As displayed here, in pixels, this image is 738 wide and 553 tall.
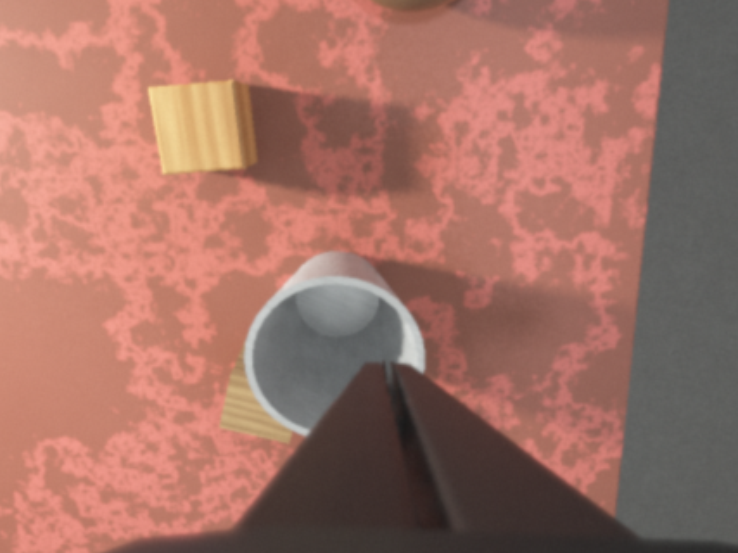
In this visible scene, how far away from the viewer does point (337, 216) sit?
27.9 cm

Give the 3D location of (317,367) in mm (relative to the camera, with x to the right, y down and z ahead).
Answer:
(-26, 45, 264)

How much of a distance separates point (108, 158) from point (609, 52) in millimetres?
250

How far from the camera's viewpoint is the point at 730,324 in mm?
1210

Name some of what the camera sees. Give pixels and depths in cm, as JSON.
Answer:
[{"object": "block", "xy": [204, 127], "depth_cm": 22.7}, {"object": "cup", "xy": [325, 337], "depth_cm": 29.1}]

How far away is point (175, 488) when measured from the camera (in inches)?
12.76

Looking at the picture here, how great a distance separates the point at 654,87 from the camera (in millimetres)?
267

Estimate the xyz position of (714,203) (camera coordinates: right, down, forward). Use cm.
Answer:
(69.3, -14.7, 112.9)

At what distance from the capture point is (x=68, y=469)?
317 mm

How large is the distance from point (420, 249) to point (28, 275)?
0.699 feet

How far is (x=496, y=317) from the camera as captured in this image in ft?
0.981

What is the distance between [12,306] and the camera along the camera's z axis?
0.937 ft

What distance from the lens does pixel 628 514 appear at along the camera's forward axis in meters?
1.351
